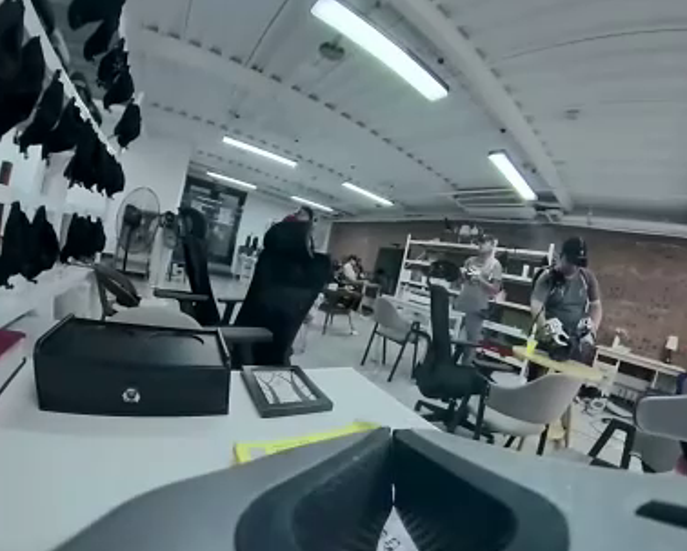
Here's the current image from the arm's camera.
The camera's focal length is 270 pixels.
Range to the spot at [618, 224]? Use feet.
9

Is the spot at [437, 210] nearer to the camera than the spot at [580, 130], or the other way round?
spot at [580, 130]

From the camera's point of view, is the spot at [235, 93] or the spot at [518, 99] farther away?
spot at [235, 93]

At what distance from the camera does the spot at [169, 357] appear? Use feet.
1

